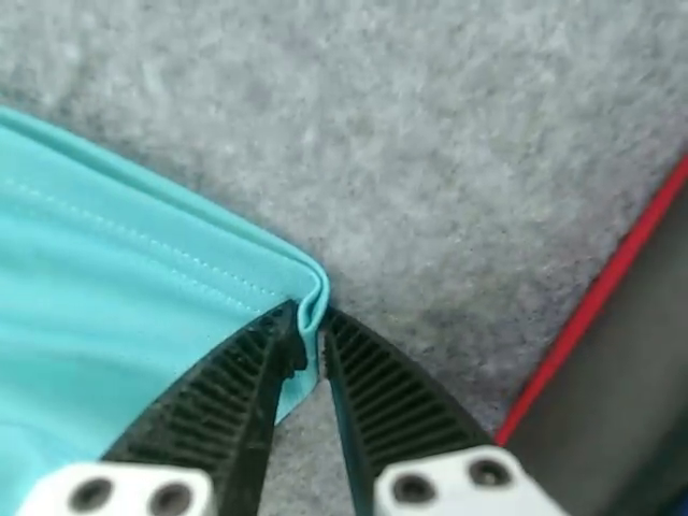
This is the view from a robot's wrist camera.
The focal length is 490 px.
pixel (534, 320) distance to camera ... 12 cm
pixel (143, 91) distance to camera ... 10 cm
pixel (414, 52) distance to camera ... 10 cm
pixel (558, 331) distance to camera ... 12 cm
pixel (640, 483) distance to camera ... 9 cm
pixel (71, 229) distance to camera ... 11 cm
